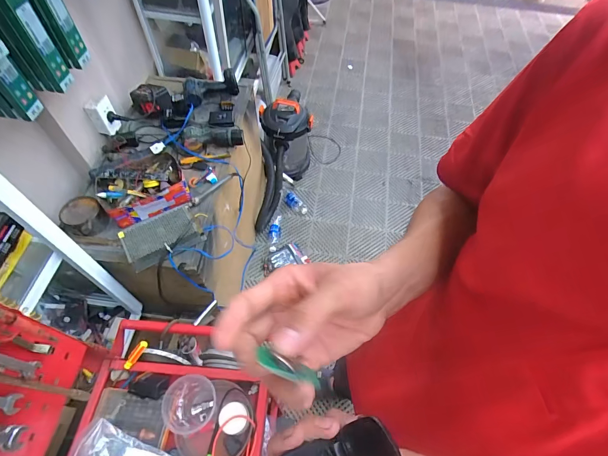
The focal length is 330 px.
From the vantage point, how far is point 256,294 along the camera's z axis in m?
0.256

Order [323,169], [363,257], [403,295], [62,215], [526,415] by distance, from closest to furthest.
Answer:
[526,415]
[403,295]
[62,215]
[363,257]
[323,169]

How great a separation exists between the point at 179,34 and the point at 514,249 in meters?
1.678

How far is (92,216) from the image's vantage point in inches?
36.34

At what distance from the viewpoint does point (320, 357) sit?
0.277 meters

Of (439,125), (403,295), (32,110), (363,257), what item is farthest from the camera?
(439,125)

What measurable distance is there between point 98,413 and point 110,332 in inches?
16.27

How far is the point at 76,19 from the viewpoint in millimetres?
1071

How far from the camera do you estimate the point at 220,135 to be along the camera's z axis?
109.1 centimetres

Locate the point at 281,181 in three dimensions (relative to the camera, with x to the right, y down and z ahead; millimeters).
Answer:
(-126, -258, 1850)

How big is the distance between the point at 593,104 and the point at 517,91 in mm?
74

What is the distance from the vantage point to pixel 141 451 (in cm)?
60.0

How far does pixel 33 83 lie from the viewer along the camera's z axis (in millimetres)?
801

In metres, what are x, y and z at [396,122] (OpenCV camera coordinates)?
(0.683, -0.782, 2.467)

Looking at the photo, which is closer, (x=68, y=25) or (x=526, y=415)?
(x=526, y=415)

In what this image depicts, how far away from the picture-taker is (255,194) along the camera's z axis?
169.6 cm

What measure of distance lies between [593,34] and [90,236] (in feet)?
3.534

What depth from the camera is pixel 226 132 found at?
1.091 meters

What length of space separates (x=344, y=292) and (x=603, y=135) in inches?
7.51

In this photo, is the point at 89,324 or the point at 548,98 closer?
the point at 548,98

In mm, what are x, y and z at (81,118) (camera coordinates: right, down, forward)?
(-675, -334, 1012)

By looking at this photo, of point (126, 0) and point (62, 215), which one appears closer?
point (62, 215)

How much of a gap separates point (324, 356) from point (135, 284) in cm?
90.5
